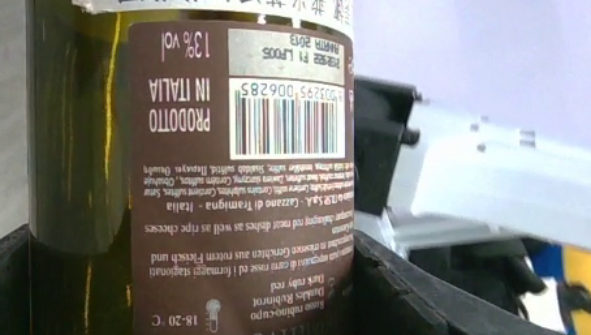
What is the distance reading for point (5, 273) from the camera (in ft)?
0.363

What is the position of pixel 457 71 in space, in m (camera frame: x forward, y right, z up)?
(0.665, 0.175, 0.107)

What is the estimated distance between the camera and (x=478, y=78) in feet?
2.174

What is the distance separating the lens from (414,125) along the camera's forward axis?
1.148 ft

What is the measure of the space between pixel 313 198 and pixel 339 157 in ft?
0.039

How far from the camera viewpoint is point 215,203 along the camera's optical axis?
0.095m

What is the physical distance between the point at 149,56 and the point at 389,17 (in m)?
0.594

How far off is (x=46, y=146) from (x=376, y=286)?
0.238 ft

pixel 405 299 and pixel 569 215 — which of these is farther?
pixel 569 215

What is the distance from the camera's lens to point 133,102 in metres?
0.094

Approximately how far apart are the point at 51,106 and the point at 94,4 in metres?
0.021

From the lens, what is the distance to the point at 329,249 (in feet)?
0.357

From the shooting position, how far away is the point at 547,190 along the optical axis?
1.109 ft

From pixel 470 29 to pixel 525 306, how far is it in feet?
1.407

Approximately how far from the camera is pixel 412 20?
2.134 feet

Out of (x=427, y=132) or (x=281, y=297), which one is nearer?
(x=281, y=297)

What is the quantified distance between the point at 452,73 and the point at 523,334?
0.611 m

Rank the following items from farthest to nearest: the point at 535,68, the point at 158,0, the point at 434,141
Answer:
the point at 535,68
the point at 434,141
the point at 158,0

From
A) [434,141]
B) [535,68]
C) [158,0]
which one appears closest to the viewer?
[158,0]

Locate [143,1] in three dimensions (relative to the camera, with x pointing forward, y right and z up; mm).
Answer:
(94, -26, 28)

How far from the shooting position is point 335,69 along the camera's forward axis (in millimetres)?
111

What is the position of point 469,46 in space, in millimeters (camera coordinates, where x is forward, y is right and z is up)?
(649, 183, 130)

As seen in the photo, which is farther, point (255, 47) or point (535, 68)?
point (535, 68)
